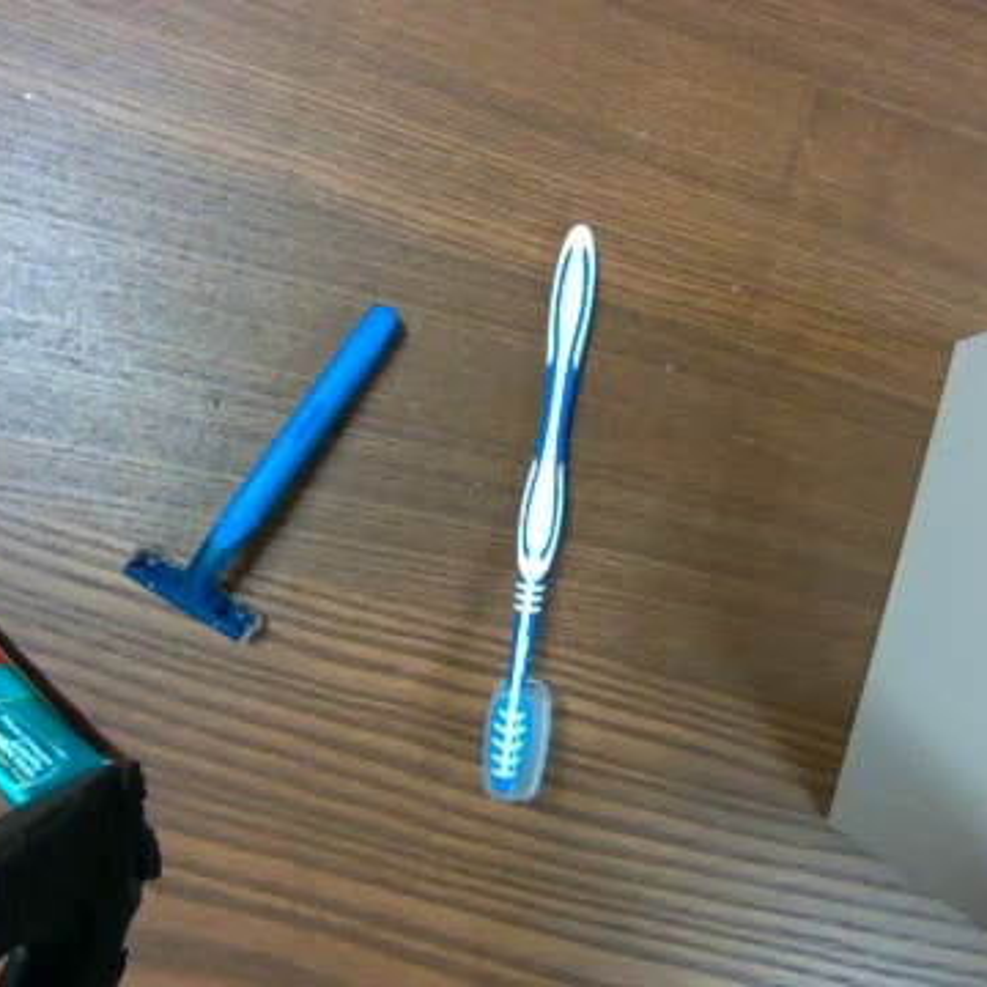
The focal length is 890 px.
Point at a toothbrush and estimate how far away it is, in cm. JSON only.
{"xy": [519, 711], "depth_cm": 27.3}
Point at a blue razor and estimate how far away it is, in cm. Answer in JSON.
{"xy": [179, 585], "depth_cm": 26.4}
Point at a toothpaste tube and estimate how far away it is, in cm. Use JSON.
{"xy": [15, 736], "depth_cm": 25.3}
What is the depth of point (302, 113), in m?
0.288
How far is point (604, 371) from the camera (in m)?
0.304
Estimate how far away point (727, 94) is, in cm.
31.7
